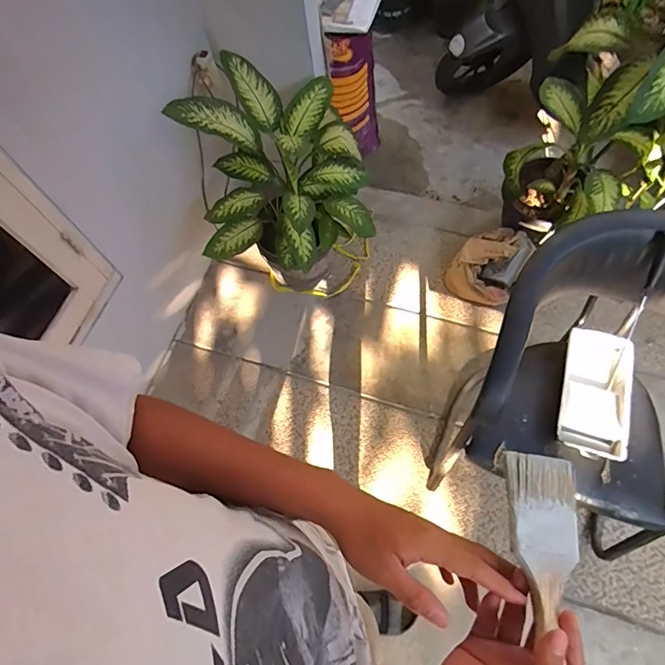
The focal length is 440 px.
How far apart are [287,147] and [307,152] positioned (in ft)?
0.887

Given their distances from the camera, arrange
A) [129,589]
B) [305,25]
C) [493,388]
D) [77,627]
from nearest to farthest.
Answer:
1. [77,627]
2. [129,589]
3. [493,388]
4. [305,25]

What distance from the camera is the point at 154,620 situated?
0.204 meters

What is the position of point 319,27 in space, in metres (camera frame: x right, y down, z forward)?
(-0.049, -1.123, 1.617)

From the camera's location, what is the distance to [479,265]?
1706 mm

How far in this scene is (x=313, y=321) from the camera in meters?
1.825

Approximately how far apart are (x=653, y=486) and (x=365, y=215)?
1094 millimetres

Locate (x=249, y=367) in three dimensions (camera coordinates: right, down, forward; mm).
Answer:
(-334, 139, 1757)

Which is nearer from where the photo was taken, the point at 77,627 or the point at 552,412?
the point at 77,627

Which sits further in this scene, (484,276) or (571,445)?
(484,276)

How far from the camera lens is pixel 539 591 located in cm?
36.1

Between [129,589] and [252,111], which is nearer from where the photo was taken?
[129,589]

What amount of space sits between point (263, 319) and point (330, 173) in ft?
2.298

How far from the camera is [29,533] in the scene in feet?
0.604

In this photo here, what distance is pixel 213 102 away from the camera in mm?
1297

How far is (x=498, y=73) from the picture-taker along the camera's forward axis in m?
2.201

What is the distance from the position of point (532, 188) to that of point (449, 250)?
394mm

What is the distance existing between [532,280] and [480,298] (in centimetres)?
74.5

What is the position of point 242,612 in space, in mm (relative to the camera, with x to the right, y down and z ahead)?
(-54, 168, 264)

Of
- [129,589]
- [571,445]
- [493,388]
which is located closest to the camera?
[129,589]

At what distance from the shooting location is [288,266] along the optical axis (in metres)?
1.538

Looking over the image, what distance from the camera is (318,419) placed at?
1651mm

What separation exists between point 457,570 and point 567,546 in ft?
0.322
